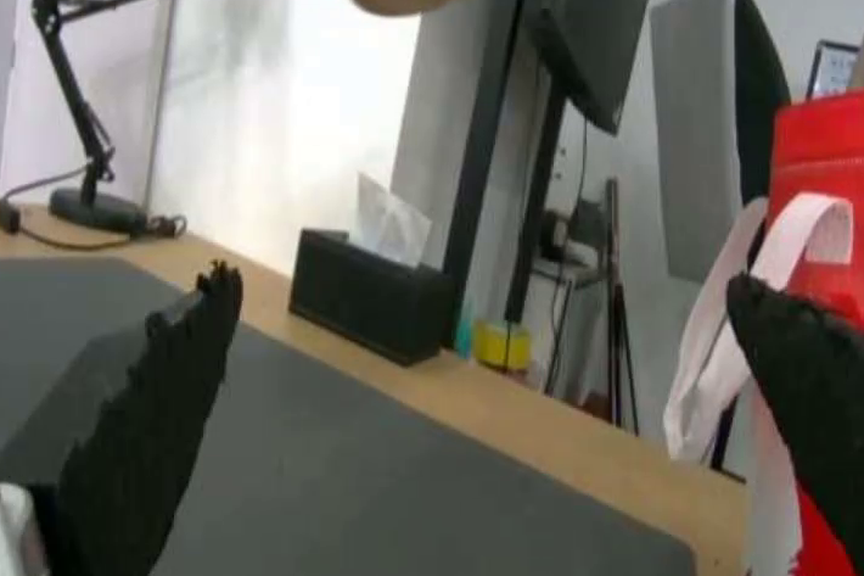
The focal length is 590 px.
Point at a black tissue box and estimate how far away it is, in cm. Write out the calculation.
Position in the image: (390, 307)
Endpoints: (294, 267), (447, 328)
Size in pixels = sqrt((447 - 294)**2 + (328 - 267)**2) = 165 px
True size ~ 23.4 cm
Distance from the camera = focal length * true size / size in pixels = 590 * 23.4 / 165 = 83.7 cm
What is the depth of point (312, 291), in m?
0.851
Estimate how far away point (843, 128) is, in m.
0.251
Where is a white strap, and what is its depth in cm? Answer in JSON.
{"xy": [815, 225], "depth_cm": 24.8}
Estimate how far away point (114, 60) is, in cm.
117.1
